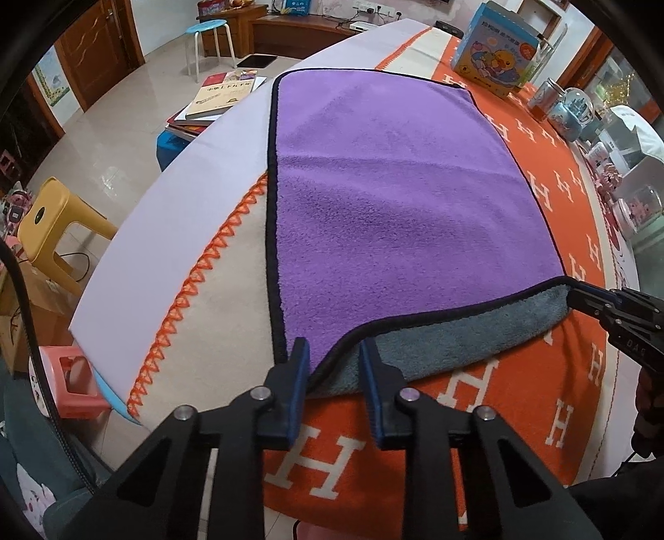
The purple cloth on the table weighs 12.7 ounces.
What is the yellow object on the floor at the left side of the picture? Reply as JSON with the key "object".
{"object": "stool"}
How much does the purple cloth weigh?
12.7 ounces
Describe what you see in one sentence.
Black grippers are at a table covered with an orange and cream cloth, where a purple cloth with black edging lies with its near edge turned up to show a grey underside, in a room with stools and a wooden door.
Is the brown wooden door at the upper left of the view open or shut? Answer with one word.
Shut
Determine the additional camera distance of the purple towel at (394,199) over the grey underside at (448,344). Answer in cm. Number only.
3.3
